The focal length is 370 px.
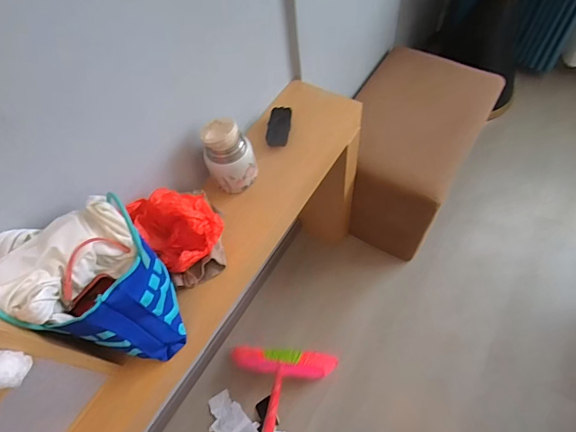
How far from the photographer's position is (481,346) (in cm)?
132.1

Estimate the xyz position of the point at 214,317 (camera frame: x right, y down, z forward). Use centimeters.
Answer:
(-14.2, 19.6, 70.1)

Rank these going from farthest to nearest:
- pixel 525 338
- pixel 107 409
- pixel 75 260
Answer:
pixel 525 338 → pixel 107 409 → pixel 75 260

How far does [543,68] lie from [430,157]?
40.84 inches

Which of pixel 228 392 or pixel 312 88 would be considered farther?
pixel 228 392

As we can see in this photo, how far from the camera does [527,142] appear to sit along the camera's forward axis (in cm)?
165.3

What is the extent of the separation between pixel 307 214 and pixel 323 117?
2.018 feet

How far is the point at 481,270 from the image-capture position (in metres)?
1.450

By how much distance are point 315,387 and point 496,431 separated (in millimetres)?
597

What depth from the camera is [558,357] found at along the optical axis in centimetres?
122.8

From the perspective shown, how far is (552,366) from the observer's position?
122.1 cm

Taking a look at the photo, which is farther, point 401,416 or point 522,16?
point 522,16

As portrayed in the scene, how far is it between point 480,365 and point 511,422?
0.181 m

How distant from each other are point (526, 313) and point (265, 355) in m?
0.960

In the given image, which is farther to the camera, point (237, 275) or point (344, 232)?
point (344, 232)

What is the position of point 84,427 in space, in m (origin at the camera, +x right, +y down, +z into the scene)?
(-0.325, 0.338, 0.584)

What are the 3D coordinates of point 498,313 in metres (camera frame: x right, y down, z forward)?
(0.783, 0.362, 1.361)

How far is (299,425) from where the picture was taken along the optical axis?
115.7 cm

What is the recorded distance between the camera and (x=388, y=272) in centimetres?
141.4

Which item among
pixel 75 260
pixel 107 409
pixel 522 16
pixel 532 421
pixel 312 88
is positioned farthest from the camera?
pixel 522 16

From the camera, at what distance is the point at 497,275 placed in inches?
56.19

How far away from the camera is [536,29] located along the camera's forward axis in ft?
5.479

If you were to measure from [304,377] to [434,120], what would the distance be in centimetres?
97.5
